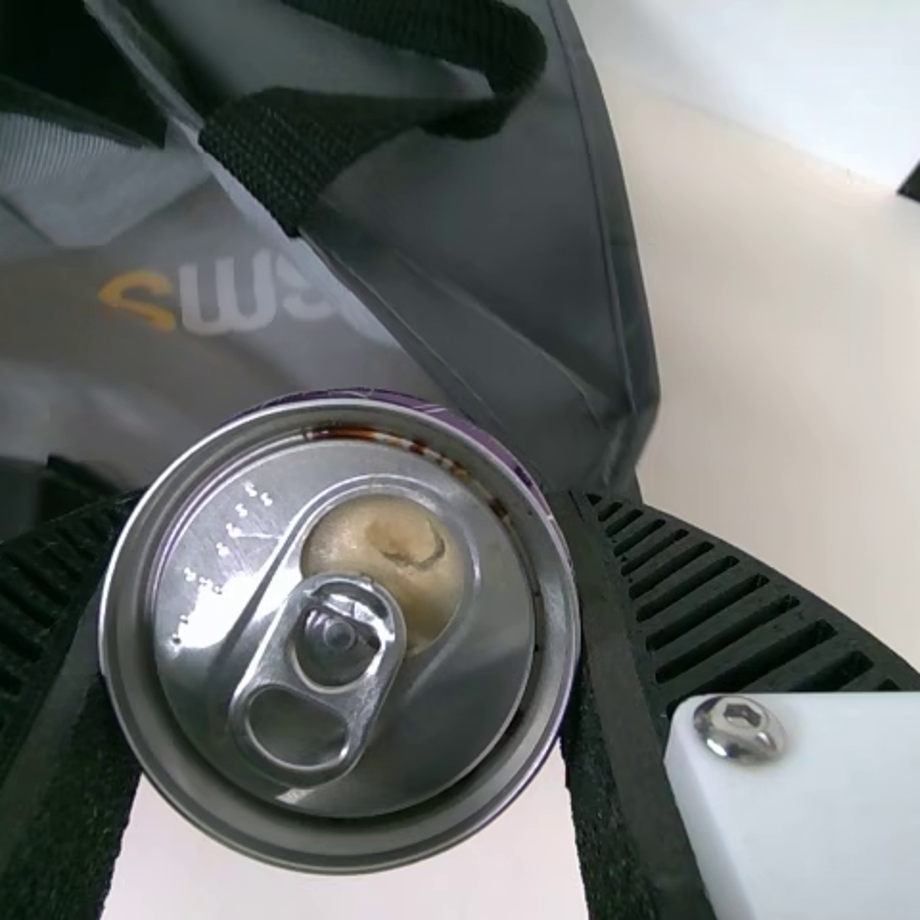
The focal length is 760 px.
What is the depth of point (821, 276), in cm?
38.6
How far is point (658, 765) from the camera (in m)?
0.067
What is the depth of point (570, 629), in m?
0.085
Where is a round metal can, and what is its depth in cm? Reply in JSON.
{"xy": [338, 618], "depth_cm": 8.3}
